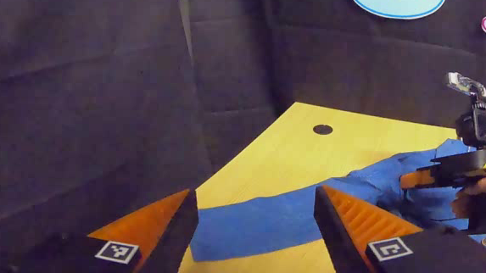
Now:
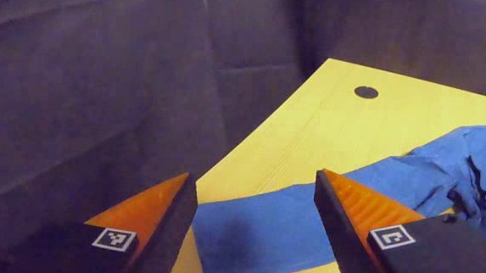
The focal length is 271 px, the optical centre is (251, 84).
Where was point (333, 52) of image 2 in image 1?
[298, 97]
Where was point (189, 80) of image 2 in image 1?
[179, 121]
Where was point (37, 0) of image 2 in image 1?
[56, 53]
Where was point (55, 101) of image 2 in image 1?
[70, 136]
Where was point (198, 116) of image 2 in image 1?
[187, 152]
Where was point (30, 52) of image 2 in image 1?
[50, 96]
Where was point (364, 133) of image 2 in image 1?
[314, 160]
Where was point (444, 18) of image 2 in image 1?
[388, 63]
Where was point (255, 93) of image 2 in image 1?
[235, 132]
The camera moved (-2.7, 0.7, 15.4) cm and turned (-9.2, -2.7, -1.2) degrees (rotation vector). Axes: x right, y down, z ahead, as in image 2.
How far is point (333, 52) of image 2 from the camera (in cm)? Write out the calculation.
Same point in image 1: (298, 97)
Lens distortion: too large to triangulate
Estimated depth ≈ 70.8 cm
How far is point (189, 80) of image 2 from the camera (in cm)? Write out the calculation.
Same point in image 1: (179, 121)
Lens distortion: too large to triangulate
Estimated depth ≈ 75.3 cm
